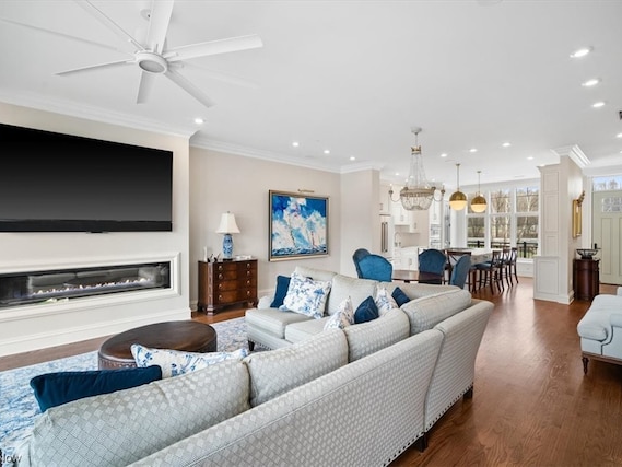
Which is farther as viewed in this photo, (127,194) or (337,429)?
(127,194)

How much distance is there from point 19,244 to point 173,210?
1720 mm

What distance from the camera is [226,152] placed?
18.9 ft

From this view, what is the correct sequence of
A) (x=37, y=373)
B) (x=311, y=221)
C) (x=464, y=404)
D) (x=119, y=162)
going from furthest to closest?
(x=311, y=221) → (x=119, y=162) → (x=37, y=373) → (x=464, y=404)

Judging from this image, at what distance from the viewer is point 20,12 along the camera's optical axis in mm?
2259

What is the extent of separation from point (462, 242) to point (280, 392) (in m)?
10.8

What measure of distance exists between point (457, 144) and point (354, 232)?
2.82m

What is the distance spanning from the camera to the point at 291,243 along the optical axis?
670 cm

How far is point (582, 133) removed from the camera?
490cm

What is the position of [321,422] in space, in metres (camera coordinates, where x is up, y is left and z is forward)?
(-0.75, -0.04, 1.29)

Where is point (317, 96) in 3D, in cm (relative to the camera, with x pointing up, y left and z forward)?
(153, -8, 364)

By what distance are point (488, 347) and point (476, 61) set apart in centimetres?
305

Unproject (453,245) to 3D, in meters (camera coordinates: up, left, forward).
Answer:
(-0.40, -4.78, 10.90)

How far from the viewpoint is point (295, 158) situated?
21.9 ft

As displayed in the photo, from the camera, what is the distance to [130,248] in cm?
438

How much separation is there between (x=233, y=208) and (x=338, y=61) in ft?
11.7

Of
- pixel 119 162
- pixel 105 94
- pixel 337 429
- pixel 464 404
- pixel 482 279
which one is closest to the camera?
pixel 337 429

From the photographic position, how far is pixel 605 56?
2.73 metres

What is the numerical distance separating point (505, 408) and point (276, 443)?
222 centimetres

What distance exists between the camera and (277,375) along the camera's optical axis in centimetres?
133

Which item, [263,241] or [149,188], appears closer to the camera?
[149,188]

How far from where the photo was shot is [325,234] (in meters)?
7.35

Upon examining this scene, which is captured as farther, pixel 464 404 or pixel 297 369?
pixel 464 404
